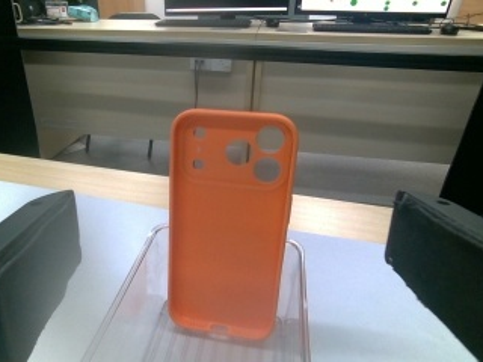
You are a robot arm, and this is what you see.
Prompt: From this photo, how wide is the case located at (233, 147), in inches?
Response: Around 3.0 inches.

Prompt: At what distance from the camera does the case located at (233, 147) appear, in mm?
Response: Around 201 millimetres.

